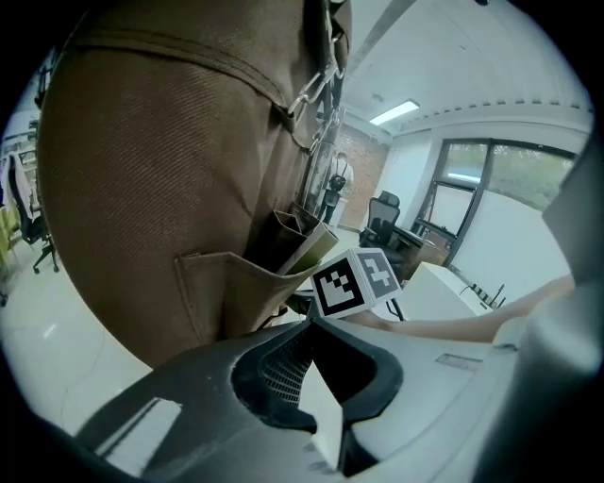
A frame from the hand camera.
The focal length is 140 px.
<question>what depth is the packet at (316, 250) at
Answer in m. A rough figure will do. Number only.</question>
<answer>0.1</answer>
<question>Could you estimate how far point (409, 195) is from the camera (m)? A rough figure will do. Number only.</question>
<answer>2.2</answer>
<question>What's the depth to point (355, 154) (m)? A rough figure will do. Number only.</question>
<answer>2.9</answer>
